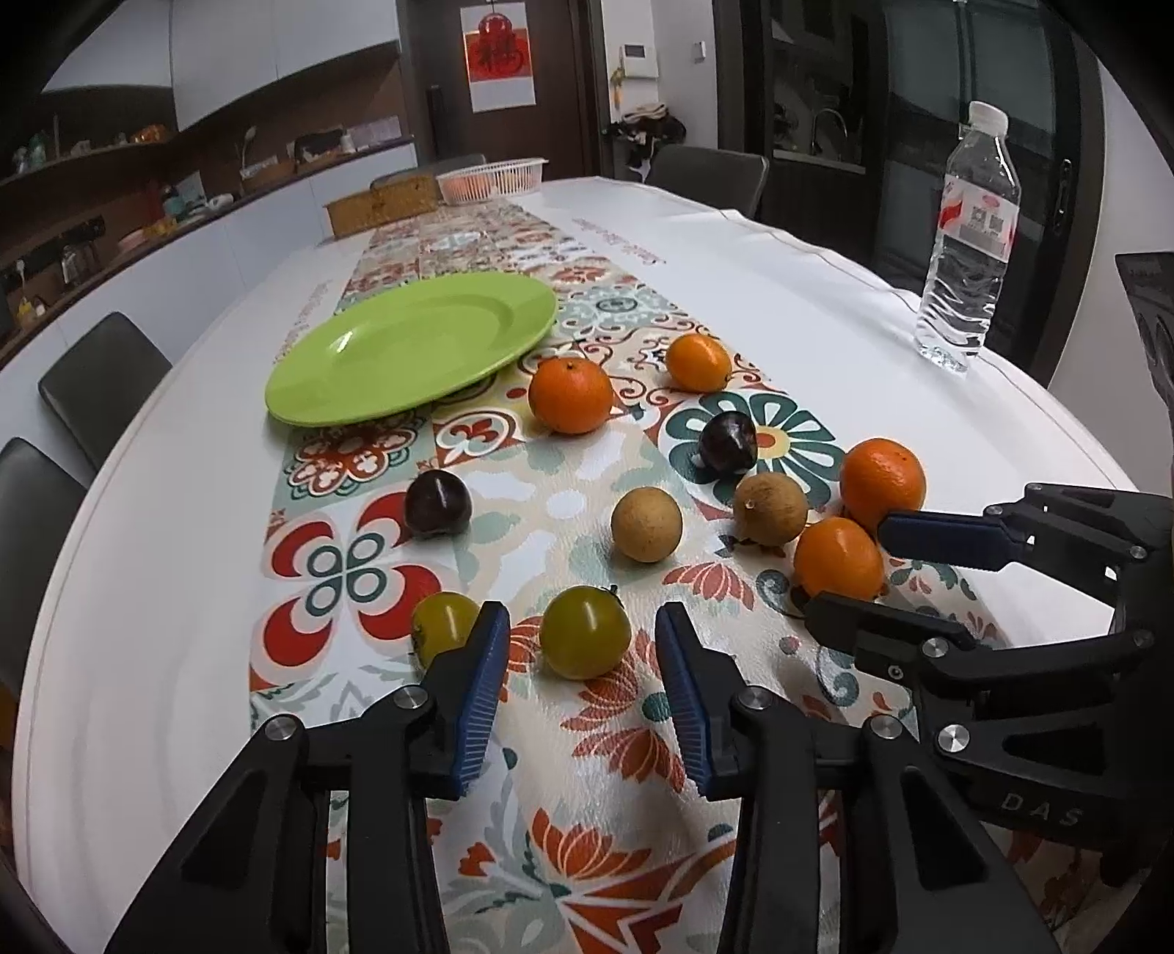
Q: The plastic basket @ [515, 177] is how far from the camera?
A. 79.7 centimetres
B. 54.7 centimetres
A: A. 79.7 centimetres
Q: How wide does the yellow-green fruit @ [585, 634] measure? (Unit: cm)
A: 2.7 centimetres
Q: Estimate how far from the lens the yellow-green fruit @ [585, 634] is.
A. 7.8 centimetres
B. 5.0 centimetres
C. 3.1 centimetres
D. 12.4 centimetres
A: D. 12.4 centimetres
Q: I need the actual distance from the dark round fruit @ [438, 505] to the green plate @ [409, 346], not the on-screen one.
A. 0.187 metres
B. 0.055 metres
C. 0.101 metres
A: A. 0.187 metres
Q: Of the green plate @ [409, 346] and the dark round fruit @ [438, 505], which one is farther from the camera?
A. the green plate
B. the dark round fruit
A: A. the green plate
